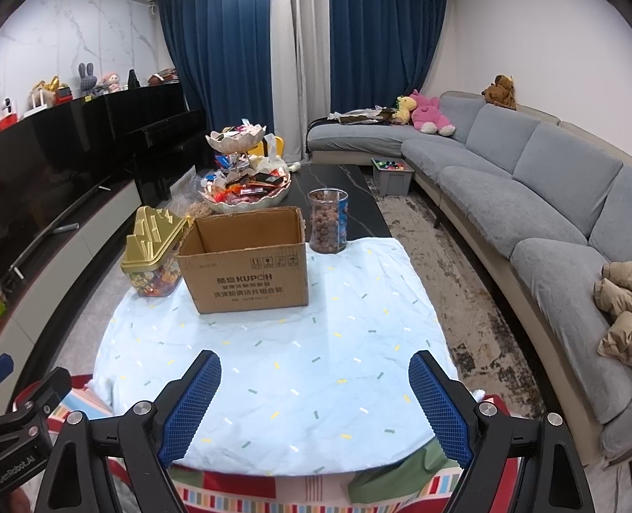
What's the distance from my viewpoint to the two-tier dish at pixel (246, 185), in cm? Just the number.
77.7

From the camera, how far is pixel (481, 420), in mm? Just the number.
62

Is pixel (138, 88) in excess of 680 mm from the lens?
Yep.

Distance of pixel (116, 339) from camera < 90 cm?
Yep.

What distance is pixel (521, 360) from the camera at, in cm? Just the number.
76.5

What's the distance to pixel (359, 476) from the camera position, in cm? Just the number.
30.7

